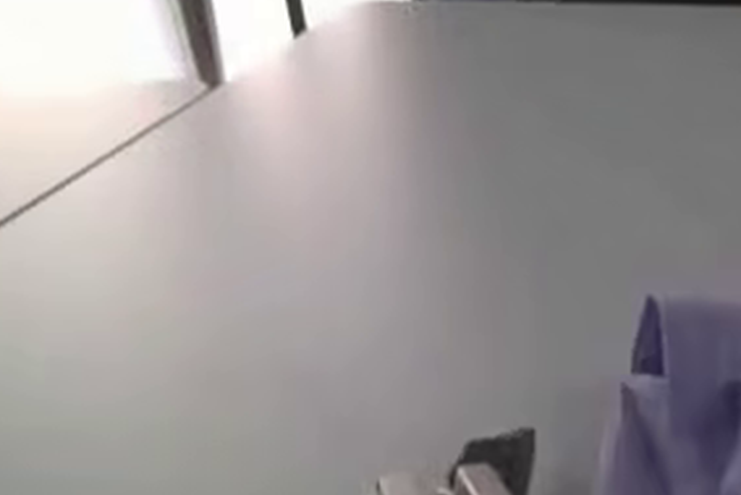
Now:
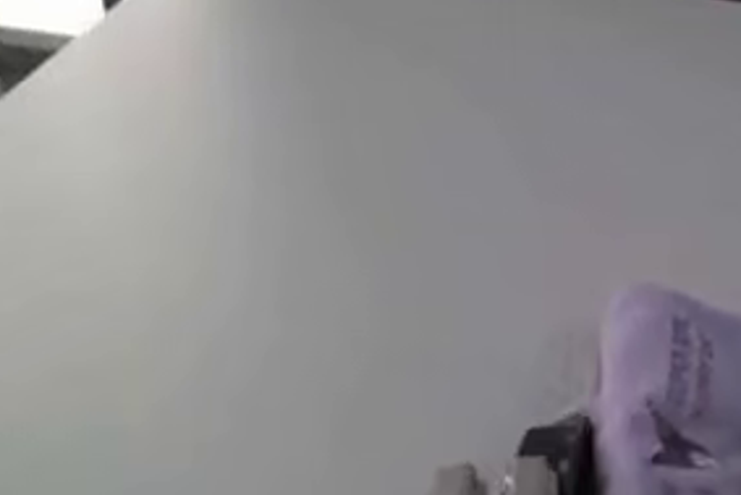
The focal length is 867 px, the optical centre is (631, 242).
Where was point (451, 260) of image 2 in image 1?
[467, 154]
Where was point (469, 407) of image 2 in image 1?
[457, 218]
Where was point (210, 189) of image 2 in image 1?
[323, 129]
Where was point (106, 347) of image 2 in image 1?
[250, 197]
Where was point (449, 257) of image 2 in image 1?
[465, 153]
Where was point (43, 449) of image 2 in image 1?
[210, 236]
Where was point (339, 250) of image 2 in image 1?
[396, 152]
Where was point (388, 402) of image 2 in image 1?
[407, 216]
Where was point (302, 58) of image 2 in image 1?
[397, 63]
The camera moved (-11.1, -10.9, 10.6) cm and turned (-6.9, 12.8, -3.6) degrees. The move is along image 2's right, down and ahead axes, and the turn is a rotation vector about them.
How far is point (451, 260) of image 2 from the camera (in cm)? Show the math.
Match in image 1: (467, 154)
Lens distortion: small
Without the rotation = (467, 154) rotated by (6.9, -12.8, 3.6) degrees = (258, 18)
Disparity in y = 18 − 260 = -242 px
Pixels from centre = 18 − 242 = -224 px
Depth = (focal length × move down − pixels from centre × move ahead) / disparity = (867 × (-10.9) − (-224) × 10.6) / (-242) = (-9450.3 − (-2374.4)) / (-242) = -7075.9 / (-242) = 29.2 cm
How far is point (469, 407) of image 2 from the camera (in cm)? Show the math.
Match in image 1: (457, 218)
Lens distortion: small
Without the rotation = (457, 218) rotated by (6.9, -12.8, 3.6) degrees = (244, 88)
Disparity in y = 88 − 407 = -319 px
Pixels from centre = 88 − 242 = -154 px
Depth = (focal length × move down − pixels from centre × move ahead) / disparity = (867 × (-10.9) − (-154) × 10.6) / (-319) = (-9450.3 − (-1632.4)) / (-319) = -7817.9 / (-319) = 24.5 cm
